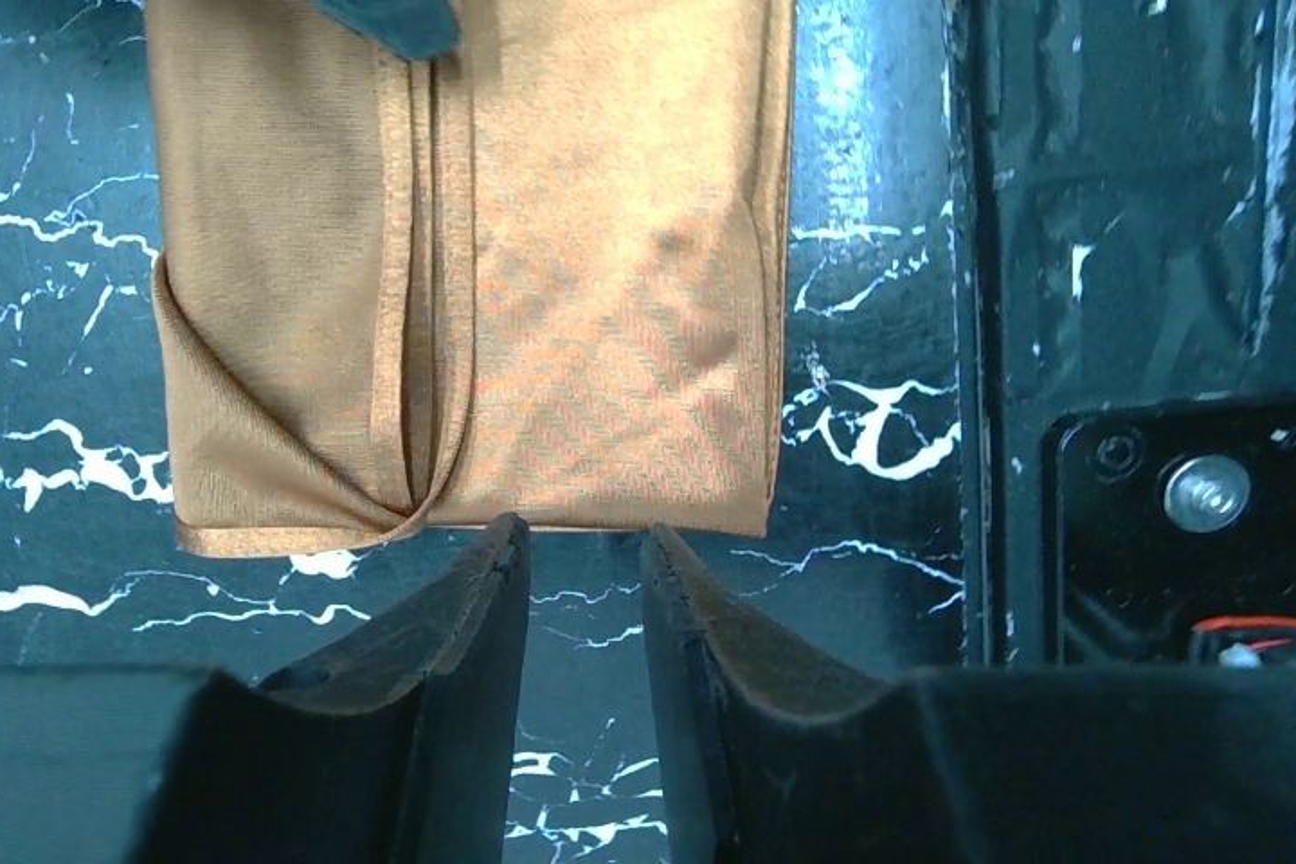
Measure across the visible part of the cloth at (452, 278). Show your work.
Physical span: about 16.1 cm
Edge pixels: (153, 278), (783, 278)
Apparent span = 783 - 153 = 630 px
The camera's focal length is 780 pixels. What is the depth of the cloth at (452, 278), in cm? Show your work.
Distance = focal length * physical span / apparent span = 780 * 16.1 / 630 = 19.9 cm
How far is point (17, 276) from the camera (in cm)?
22.4
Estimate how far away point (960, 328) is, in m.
0.203
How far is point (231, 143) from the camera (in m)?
0.192
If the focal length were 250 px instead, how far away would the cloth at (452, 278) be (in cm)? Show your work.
Distance = focal length * physical span / apparent span = 250 * 16.1 / 630 = 6.4 cm
